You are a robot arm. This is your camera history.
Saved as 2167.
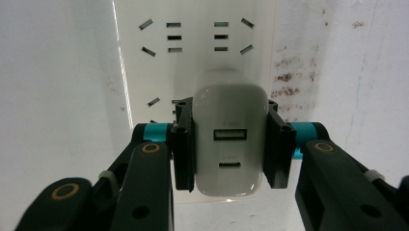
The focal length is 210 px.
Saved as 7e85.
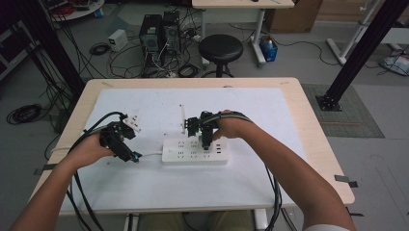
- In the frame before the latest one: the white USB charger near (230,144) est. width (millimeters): 30
